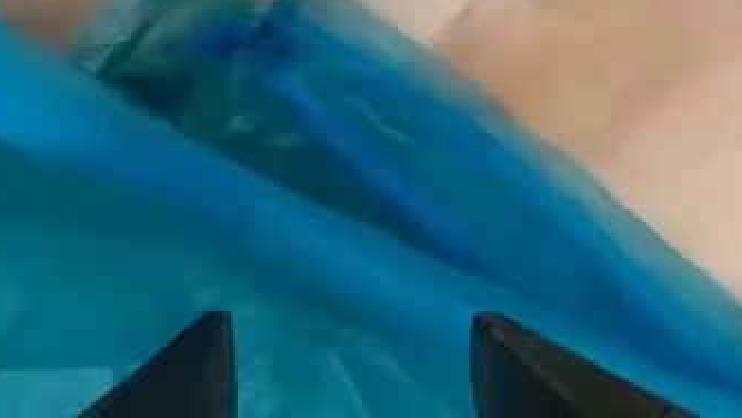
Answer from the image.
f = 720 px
[INFO] tool tip to the teal bag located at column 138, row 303 along axis: 32mm
[INFO] L/R of the teal bag w.r.t. gripper: Left
